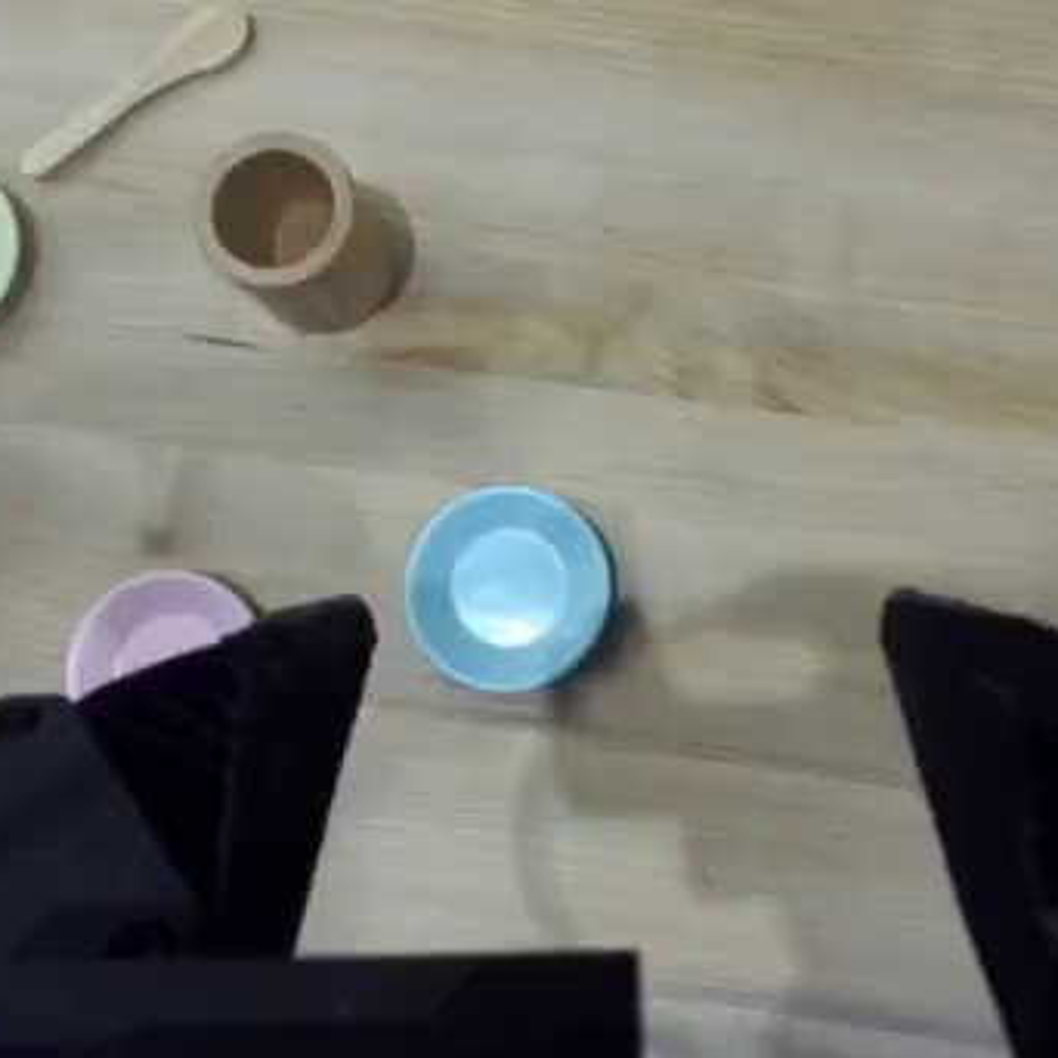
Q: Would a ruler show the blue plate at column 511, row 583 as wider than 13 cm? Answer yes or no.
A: No
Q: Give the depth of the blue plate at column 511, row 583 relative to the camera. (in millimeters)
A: 432 mm
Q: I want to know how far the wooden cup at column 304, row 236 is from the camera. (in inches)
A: 16.9 in
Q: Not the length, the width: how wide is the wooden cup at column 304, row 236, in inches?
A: 2.1 in
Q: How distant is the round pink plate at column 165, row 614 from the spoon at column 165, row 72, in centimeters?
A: 22.4 cm
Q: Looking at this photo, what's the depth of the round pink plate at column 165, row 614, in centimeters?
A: 43.8 cm
